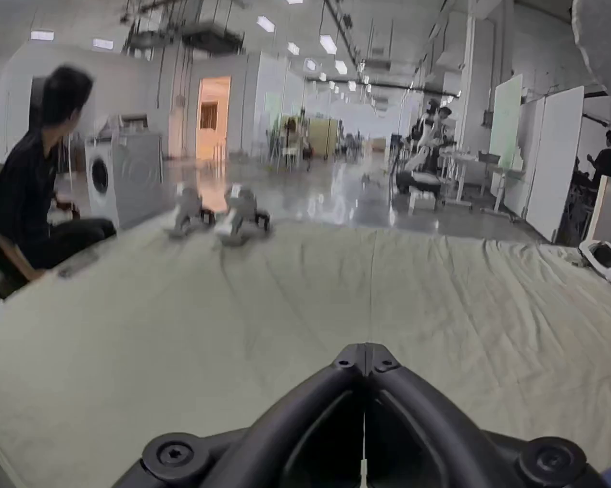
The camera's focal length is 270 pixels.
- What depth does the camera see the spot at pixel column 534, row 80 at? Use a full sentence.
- The distance from the camera to the spot at pixel column 534, row 80 is 3.95 meters.
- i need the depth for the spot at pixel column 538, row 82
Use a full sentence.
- The depth of the spot at pixel column 538, row 82 is 3.93 meters.
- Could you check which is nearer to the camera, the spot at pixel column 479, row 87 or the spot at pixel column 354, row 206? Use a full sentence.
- Of the spot at pixel column 479, row 87 and the spot at pixel column 354, row 206, the lower depth value goes to the spot at pixel column 354, row 206.
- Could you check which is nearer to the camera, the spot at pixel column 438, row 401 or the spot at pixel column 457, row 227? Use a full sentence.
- Of the spot at pixel column 457, row 227 and the spot at pixel column 438, row 401, the one nearer the lens is the spot at pixel column 438, row 401.
